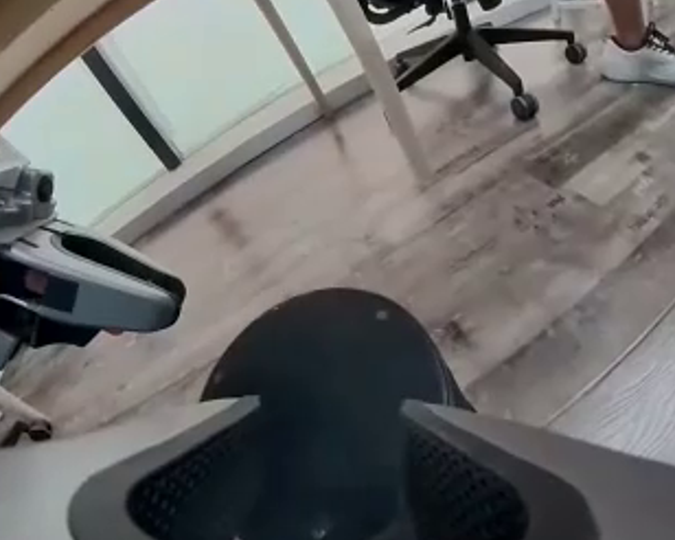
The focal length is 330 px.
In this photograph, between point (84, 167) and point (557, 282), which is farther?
point (84, 167)

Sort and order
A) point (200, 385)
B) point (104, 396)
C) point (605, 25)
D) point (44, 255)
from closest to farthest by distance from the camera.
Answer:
point (44, 255), point (200, 385), point (104, 396), point (605, 25)

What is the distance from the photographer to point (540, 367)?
39.8 cm

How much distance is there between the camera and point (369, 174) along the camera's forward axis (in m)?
0.838

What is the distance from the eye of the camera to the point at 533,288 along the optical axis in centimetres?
46.7

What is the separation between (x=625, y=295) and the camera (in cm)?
39.1

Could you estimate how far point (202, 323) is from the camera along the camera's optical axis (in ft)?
2.403

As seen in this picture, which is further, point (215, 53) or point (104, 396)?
point (215, 53)

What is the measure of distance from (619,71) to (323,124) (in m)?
0.982

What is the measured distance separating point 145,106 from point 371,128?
942mm

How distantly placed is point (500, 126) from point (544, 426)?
701 millimetres

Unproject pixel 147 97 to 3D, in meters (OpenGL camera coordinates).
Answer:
(-0.797, 0.707, -1.161)

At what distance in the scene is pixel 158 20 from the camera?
992 mm

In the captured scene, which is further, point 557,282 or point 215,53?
point 215,53

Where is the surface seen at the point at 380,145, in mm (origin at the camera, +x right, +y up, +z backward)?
(124, 357, -907)

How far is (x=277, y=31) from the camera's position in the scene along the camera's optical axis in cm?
93.6

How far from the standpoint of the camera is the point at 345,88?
116.2 centimetres

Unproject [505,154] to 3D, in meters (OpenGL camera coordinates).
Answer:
(0.382, 0.257, -0.674)

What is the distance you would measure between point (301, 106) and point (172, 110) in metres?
0.590

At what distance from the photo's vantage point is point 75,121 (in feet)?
3.536

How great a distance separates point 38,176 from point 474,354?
0.515 m

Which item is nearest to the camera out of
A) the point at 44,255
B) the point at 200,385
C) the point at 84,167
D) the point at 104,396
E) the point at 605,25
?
the point at 44,255

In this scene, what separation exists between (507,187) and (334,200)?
412mm
